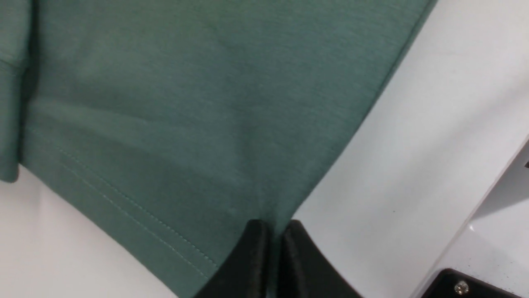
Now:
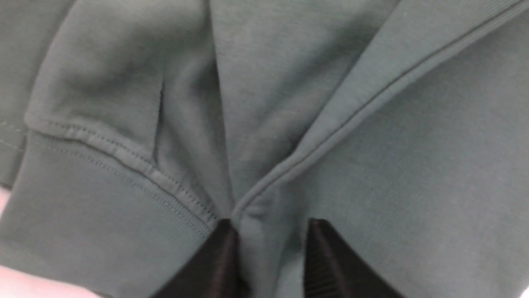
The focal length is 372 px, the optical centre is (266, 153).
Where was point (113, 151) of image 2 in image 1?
out of view
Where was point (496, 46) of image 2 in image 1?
out of view
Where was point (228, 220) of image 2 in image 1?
on the gripper
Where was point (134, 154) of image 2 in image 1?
out of view
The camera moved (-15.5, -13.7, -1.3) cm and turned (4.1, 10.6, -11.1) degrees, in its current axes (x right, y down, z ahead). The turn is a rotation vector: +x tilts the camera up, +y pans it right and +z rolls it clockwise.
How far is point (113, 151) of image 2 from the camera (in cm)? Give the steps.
Match in image 1: out of view, so can't triangulate
Depth ≈ 13.1 cm
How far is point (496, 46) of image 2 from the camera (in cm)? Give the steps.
Match in image 1: out of view, so can't triangulate
Depth ≈ 12.9 cm
